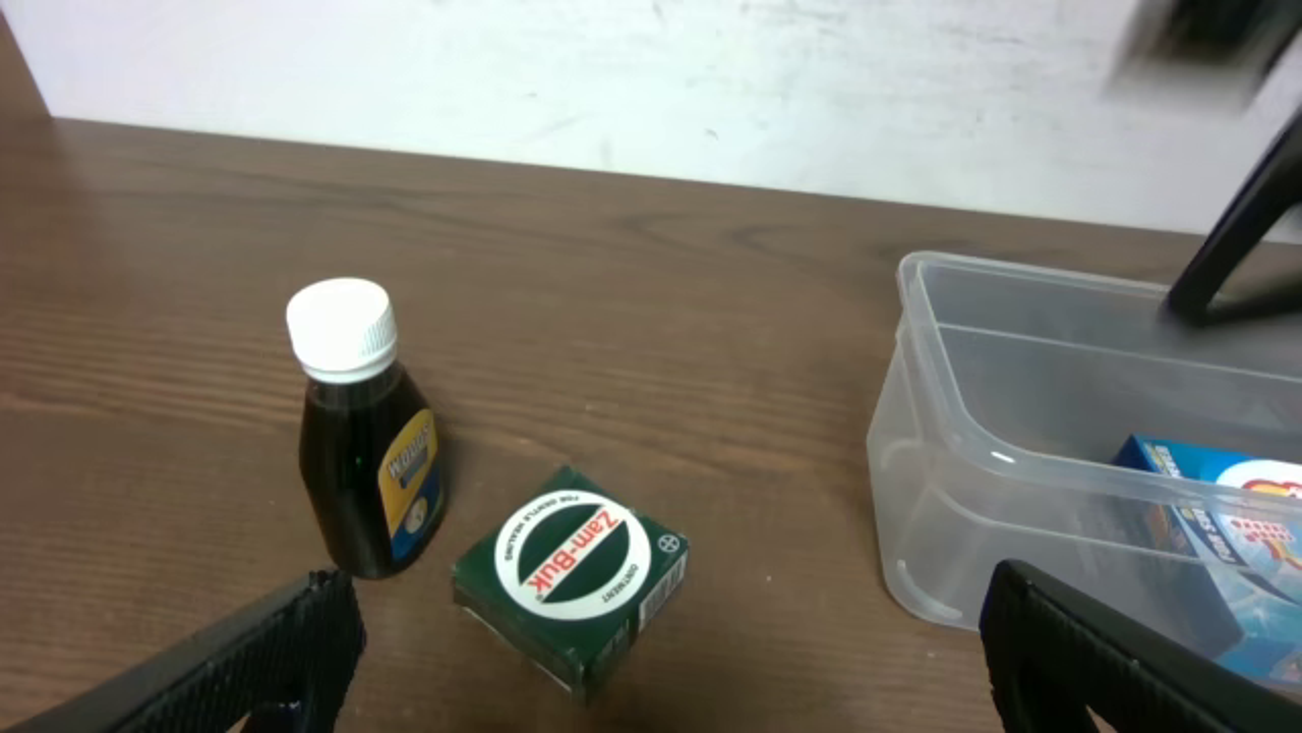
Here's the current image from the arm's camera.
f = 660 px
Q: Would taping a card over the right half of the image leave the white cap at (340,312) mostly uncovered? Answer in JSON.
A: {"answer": "yes"}
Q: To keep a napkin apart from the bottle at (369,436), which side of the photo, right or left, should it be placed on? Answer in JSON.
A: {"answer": "right"}
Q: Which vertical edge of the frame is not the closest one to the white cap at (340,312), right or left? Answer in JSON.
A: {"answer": "right"}
